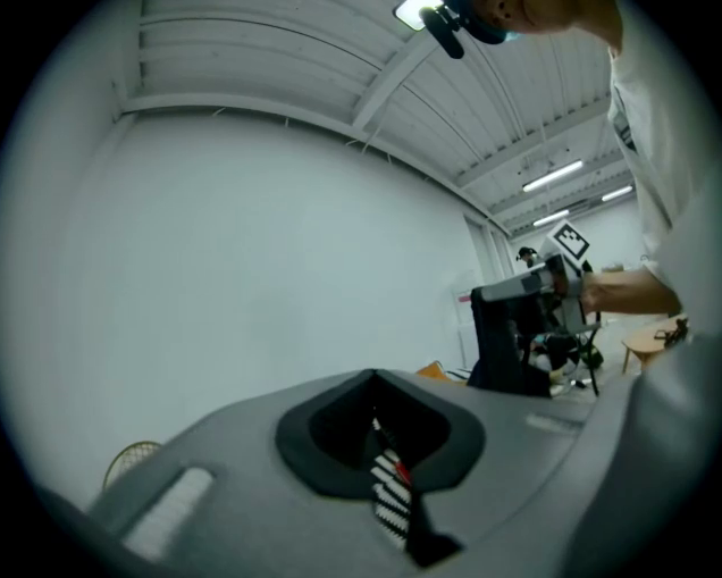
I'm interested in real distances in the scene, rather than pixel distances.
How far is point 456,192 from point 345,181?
245.3 centimetres

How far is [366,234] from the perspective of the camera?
4.673ft

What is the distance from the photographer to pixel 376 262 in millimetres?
1411

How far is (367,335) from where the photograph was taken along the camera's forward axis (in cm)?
121.1

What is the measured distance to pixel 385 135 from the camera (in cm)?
170.1

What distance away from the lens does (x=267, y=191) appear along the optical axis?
1.026m

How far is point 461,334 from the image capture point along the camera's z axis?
6.119 feet

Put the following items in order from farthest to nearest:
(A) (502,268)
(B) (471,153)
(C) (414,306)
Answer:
(A) (502,268) → (B) (471,153) → (C) (414,306)

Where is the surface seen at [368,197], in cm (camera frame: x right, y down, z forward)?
(7.1, -90.6, 156.0)

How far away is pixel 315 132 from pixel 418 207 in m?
1.513

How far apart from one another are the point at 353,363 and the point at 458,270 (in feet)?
6.519

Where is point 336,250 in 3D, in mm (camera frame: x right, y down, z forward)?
(-179, -284, 1232)

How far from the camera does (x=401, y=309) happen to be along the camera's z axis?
4.749 feet

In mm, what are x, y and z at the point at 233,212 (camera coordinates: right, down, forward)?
(-799, -473, 875)

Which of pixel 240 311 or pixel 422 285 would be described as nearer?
pixel 240 311

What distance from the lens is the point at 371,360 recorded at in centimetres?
118.2

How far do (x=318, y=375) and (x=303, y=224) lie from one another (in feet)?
3.301

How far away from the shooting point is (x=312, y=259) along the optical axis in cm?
111.5

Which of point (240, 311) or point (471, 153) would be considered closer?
point (240, 311)

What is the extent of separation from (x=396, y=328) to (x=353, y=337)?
411 millimetres

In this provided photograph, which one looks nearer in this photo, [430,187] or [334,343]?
[334,343]

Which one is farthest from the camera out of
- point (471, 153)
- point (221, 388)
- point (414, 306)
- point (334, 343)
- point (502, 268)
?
point (502, 268)

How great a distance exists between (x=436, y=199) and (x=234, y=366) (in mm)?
3151
